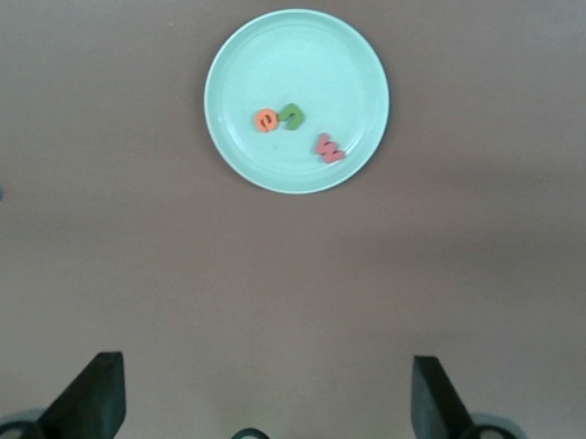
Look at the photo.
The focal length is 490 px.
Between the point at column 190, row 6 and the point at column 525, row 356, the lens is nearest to the point at column 190, row 6.
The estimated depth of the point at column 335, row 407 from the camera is 693 mm.
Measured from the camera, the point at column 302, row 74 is 531 mm away.
